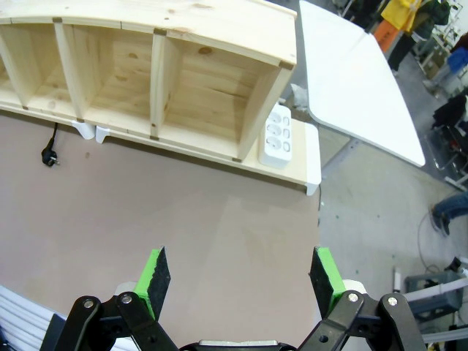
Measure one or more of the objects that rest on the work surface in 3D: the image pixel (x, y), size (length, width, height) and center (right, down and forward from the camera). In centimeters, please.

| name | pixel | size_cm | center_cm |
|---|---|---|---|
| black power plug | [49, 157] | [9.3, 4.6, 2.5] | [-44.0, -6.9, 53.0] |

